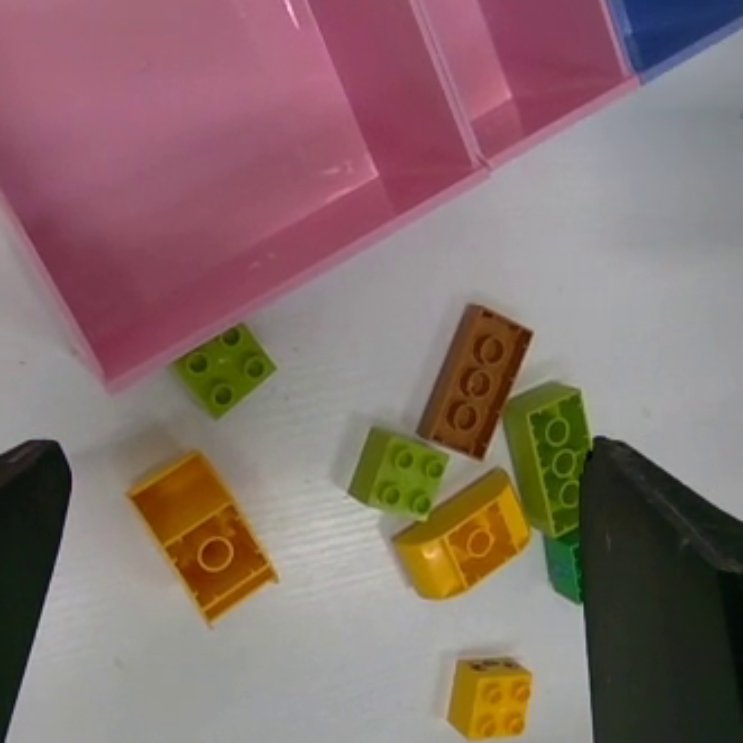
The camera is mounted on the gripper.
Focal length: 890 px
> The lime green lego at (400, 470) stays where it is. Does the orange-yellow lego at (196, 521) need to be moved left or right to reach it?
right
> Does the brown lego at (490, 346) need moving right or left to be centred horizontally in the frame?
left
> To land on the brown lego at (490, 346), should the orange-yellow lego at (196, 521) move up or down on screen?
up
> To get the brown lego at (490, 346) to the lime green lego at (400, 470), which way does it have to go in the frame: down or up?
down
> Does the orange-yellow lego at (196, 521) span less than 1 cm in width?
no
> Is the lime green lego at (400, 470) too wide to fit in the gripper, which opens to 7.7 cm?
no
